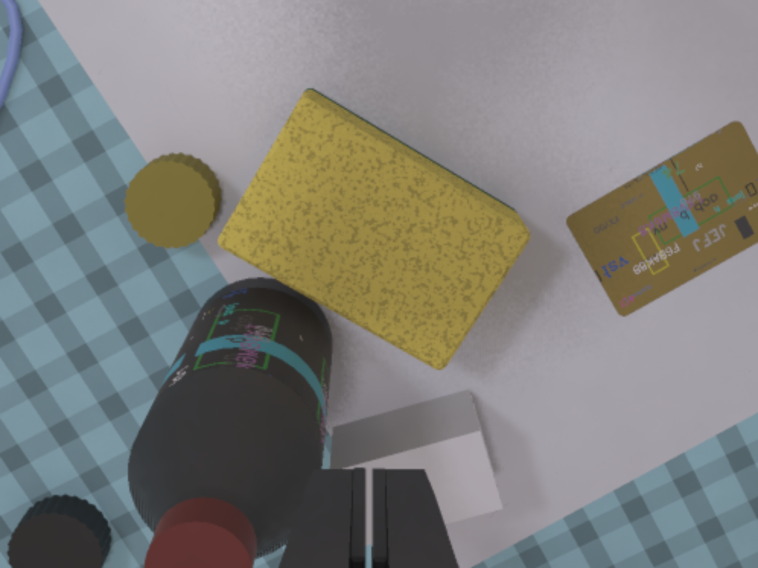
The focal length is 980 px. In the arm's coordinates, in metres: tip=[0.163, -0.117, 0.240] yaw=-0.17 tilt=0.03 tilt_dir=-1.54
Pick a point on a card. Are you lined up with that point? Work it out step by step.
Card: at (679, 218)
Spot straight below the gripper: (367, 194)
Offset right in the picture ≈ 0.138 m
Offset up in the picture ≈ -0.019 m
Picture right, in the arm's axes = (cos(yaw), sin(yaw)) = (cos(-0.17), sin(-0.17)) = (0.986, -0.169)
Picture up, in the arm's axes = (-sin(yaw), cos(yaw)) = (0.169, 0.986)
Move = offset right × picture right + offset up × picture up = 0.138 × (0.986, -0.169) + (-0.019) × (0.169, 0.986) = (0.133, -0.042) m
Goal = tip + move = (0.163, -0.117) + (0.133, -0.042) = (0.296, -0.159) m
Distance to move = √(0.133² + (-0.042)²) = 0.139 m
Lined up (within 0.02 m)? 0.139 ≥ 0.02, so no
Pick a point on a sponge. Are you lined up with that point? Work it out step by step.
Sponge: at (375, 230)
Spot straight below the gripper: (367, 194)
Offset right in the picture ≈ 0.004 m
Offset up in the picture ≈ -0.015 m
Picture right, in the arm's axes = (cos(yaw), sin(yaw)) = (cos(-0.17), sin(-0.17)) = (0.986, -0.169)
Picture up, in the arm's axes = (-sin(yaw), cos(yaw)) = (0.169, 0.986)
Move = offset right × picture right + offset up × picture up = 0.004 × (0.986, -0.169) + (-0.015) × (0.169, 0.986) = (0.001, -0.015) m
Goal = tip + move = (0.163, -0.117) + (0.001, -0.015) = (0.164, -0.132) m
Distance to move = √(0.001² + (-0.015)²) = 0.015 m
Lined up (within 0.02 m)? 0.015 < 0.02, so yes
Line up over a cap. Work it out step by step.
Cap: at (172, 200)
Spot straight below the gripper: (367, 194)
Offset right in the picture ≈ -0.080 m
Offset up in the picture ≈ -0.008 m
Picture right, in the arm's axes = (cos(yaw), sin(yaw)) = (cos(-0.17), sin(-0.17)) = (0.986, -0.169)
Picture up, in the arm's axes = (-sin(yaw), cos(yaw)) = (0.169, 0.986)
Move = offset right × picture right + offset up × picture up = -0.080 × (0.986, -0.169) + (-0.008) × (0.169, 0.986) = (-0.080, 0.006) m
Goal = tip + move = (0.163, -0.117) + (-0.080, 0.006) = (0.083, -0.111) m
Distance to move = √((-0.080)² + 0.006²) = 0.080 m
Lined up to begin with (within 0.02 m)? 0.080 ≥ 0.02, so no
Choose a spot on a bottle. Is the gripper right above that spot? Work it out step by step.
Bottle: at (235, 430)
Spot straight below the gripper: (367, 194)
Offset right in the picture ≈ -0.040 m
Offset up in the picture ≈ -0.055 m
Picture right, in the arm's axes = (cos(yaw), sin(yaw)) = (cos(-0.17), sin(-0.17)) = (0.986, -0.169)
Picture up, in the arm's axes = (-sin(yaw), cos(yaw)) = (0.169, 0.986)
Move = offset right × picture right + offset up × picture up = -0.040 × (0.986, -0.169) + (-0.055) × (0.169, 0.986) = (-0.049, -0.047) m
Goal = tip + move = (0.163, -0.117) + (-0.049, -0.047) = (0.114, -0.164) m
Distance to move = √((-0.049)² + (-0.047)²) = 0.068 m
Lined up (within 0.02 m)? 0.068 ≥ 0.02, so no
